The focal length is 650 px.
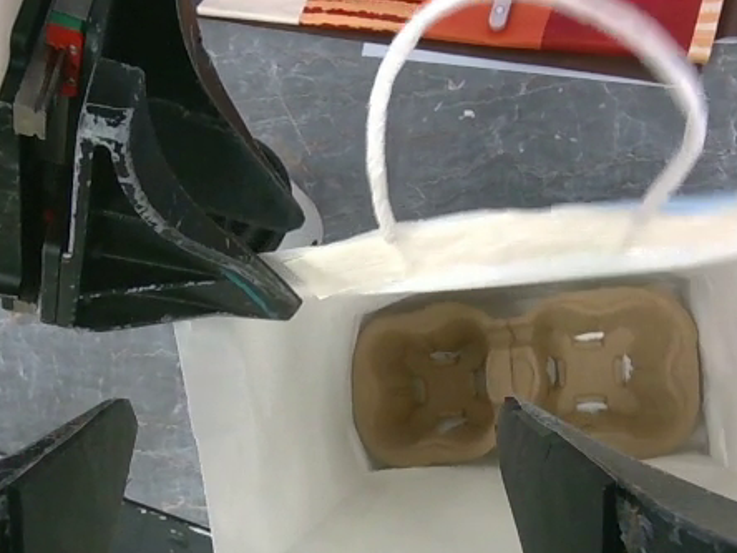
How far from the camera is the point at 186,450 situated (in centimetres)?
51.0

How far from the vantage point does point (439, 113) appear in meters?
0.489

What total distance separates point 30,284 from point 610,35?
409mm

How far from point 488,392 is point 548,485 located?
0.294 meters

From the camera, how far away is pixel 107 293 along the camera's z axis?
204 millimetres

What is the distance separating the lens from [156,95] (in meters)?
0.205

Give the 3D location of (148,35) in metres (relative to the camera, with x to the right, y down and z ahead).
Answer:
(-0.064, -0.070, 0.189)

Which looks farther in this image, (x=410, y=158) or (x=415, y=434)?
(x=410, y=158)

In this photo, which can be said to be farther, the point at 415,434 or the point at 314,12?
the point at 314,12

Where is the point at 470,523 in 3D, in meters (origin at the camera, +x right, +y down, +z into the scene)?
(0.050, 0.121, 0.313)

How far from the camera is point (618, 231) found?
0.706 ft

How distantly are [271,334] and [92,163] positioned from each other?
0.434ft

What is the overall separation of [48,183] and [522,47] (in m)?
0.385

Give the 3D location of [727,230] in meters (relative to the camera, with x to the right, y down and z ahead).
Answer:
(0.114, -0.014, 0.215)

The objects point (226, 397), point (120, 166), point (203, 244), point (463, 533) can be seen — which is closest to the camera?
point (120, 166)

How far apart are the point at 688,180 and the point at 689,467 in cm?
18.7

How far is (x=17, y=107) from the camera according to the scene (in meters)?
0.136

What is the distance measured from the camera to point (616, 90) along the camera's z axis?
0.460m

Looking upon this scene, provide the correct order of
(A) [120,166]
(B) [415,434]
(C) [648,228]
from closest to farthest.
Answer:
(A) [120,166]
(C) [648,228]
(B) [415,434]

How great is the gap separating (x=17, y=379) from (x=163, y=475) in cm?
17.2

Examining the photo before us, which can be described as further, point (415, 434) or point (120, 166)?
point (415, 434)

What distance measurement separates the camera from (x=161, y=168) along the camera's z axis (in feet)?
0.551

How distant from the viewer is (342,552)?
279 millimetres
